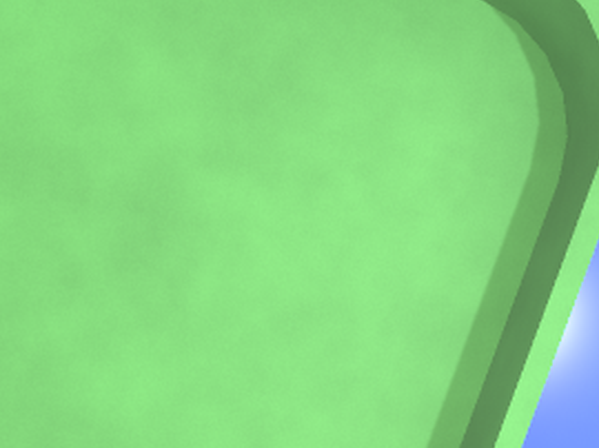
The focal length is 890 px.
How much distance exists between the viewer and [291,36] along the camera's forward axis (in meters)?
0.301

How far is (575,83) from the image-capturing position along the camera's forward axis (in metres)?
0.284

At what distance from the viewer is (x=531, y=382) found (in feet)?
0.809

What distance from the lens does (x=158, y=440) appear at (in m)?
0.289

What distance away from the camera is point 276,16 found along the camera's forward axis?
0.302m

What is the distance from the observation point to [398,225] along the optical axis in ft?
0.968
